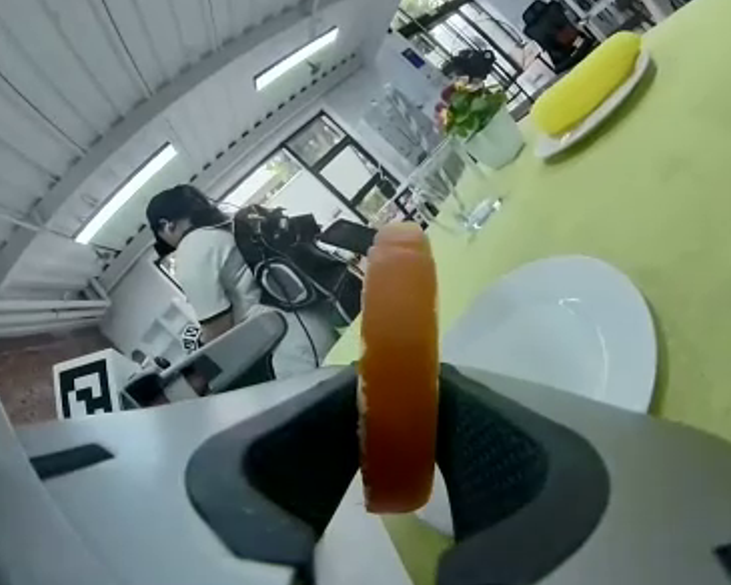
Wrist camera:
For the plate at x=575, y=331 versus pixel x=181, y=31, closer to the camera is the plate at x=575, y=331.
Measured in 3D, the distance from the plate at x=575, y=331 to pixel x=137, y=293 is 15.4 ft.
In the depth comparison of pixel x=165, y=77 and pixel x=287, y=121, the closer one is pixel x=165, y=77.
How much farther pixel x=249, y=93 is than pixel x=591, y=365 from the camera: 9.7 ft.
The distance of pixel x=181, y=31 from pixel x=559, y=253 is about 9.4 ft.
